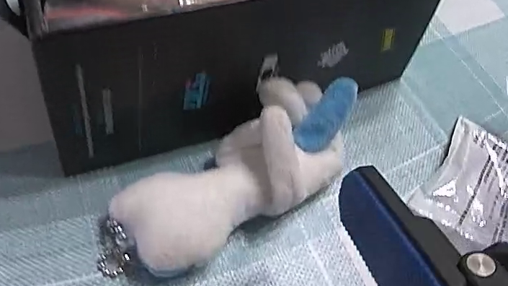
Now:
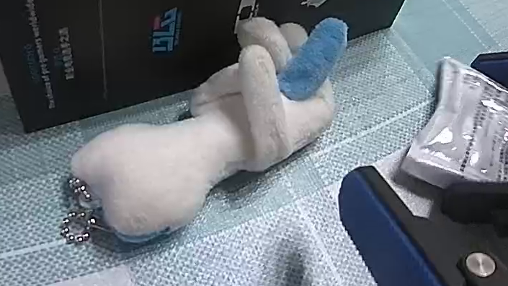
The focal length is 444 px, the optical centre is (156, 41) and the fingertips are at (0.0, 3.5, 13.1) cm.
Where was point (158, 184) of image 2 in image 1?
[186, 225]
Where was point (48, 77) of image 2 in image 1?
[90, 131]
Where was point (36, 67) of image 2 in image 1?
[80, 123]
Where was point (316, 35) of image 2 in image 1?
[329, 94]
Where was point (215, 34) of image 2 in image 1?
[239, 91]
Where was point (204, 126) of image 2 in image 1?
[227, 175]
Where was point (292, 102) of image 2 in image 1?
[306, 154]
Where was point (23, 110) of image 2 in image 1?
[63, 156]
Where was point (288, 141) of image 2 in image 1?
[302, 188]
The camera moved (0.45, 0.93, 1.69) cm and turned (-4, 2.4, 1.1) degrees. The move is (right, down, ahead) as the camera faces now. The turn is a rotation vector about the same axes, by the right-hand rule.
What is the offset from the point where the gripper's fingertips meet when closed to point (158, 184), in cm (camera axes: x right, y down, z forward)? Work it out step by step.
In image 1: (186, 225)
Lens distortion: too large to triangulate
Estimated depth ≈ 11.6 cm
Right of the camera ≈ 0.1 cm
Down from the camera ≈ 3.9 cm
From the fingertips = (right, down, depth) - fingertips = (0.1, 3.9, 11.6) - (0.0, 3.5, 13.1) = (0.1, 0.4, -1.5) cm
If I closed now, would that point be between the fingertips? yes
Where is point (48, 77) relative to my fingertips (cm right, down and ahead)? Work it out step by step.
In image 1: (90, 131)
Lens distortion: small
Without the rotation = (90, 131) rotated by (4, -2.4, -1.1) degrees = (73, 101)
Disparity in x = 73 - 48 = 25 px
Pixels from centre = 73 - 156 = -83 px
Depth = (focal length × move right - pixels from centre × move ahead) / disparity = (444 × 0.45 - (-83) × 1.69) / 25 = (199.8 - (-140.27)) / 25 = 340.07 / 25 = 13.6 cm
Right of the camera = (x - centre x) × depth / focal length = (48 - 156) × 13.6 / 444 = -3.3 cm
Down from the camera = (y - centre y) × depth / focal length = (77 - 41) × 13.6 / 444 = 1.1 cm
From the fingertips = (right, down, depth) - fingertips = (-3.3, 1.1, 13.6) - (0.0, 3.5, 13.1) = (-3.3, -2.4, 0.5) cm
If I closed now, would that point be between the fingertips? no
